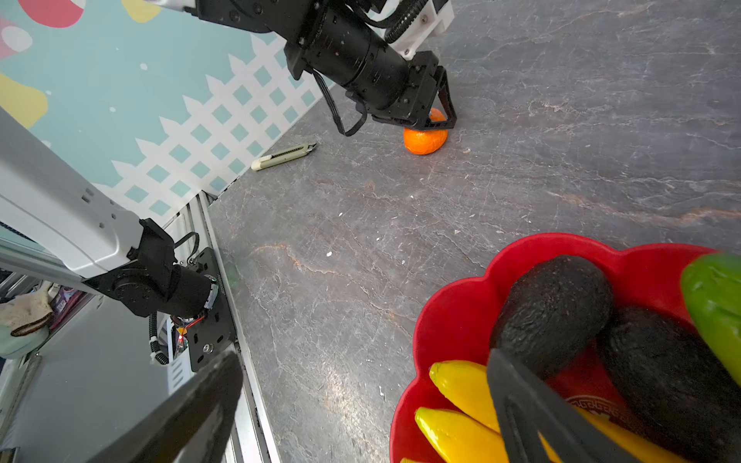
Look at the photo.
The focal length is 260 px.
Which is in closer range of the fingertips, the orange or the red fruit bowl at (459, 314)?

Comparing the orange with the red fruit bowl, the fingertips are nearer to the red fruit bowl.

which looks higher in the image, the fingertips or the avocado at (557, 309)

In the image, the avocado at (557, 309) appears higher than the fingertips.

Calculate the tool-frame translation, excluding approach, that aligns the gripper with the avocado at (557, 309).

In the gripper's own frame, pointing the fingers straight at the avocado at (557, 309) calls for a shift of 0.126 m right and 0.036 m down.

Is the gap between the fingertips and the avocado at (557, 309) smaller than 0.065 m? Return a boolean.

false

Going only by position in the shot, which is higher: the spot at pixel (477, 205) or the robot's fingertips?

The spot at pixel (477, 205) is higher in the shot.

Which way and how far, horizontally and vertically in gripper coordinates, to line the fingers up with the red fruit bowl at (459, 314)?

The in-plane displacement from the gripper axis to the red fruit bowl at (459, 314) amounts to 0.080 m right and 0.074 m down.

